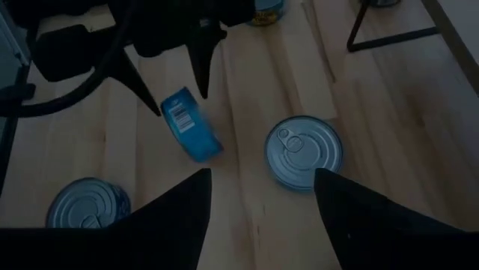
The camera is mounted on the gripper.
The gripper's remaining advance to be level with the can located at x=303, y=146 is 0.155 metres.
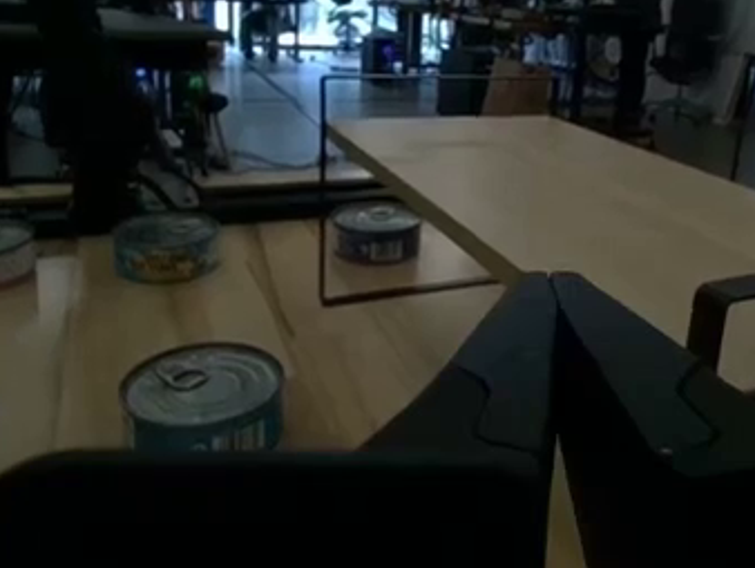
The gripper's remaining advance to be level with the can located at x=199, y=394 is 0.223 metres.
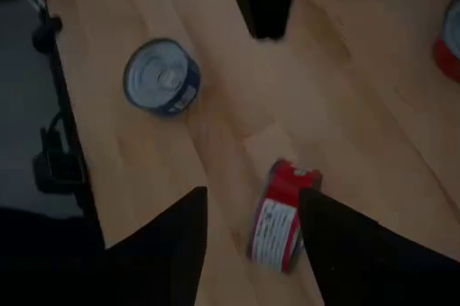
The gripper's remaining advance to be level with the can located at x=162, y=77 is 0.231 metres.
